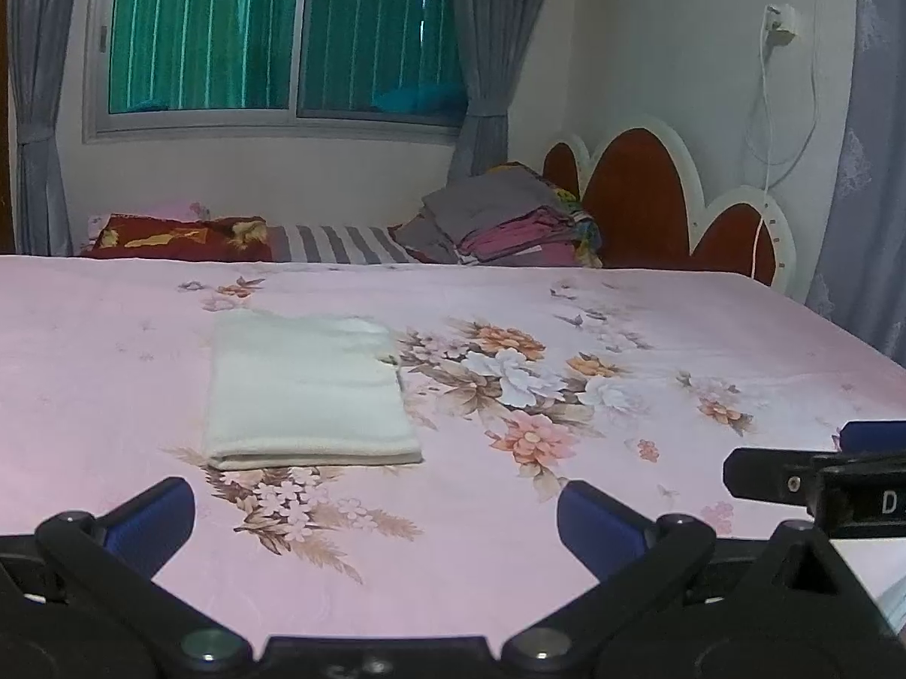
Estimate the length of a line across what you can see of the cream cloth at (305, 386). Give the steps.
Actual size ~ 17.8 cm
Endpoints: (209, 389), (400, 385)
Size in pixels = sqrt((400 - 209)**2 + (389 - 385)**2) = 191 px
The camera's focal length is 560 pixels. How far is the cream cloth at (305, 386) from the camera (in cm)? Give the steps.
Distance = focal length * actual size / size in pixels = 560 * 17.8 / 191 = 52.2 cm
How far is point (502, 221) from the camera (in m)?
1.794
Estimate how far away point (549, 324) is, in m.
0.774
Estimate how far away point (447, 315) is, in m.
0.765
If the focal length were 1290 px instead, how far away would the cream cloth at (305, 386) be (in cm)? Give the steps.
Distance = focal length * actual size / size in pixels = 1290 * 17.8 / 191 = 120.2 cm
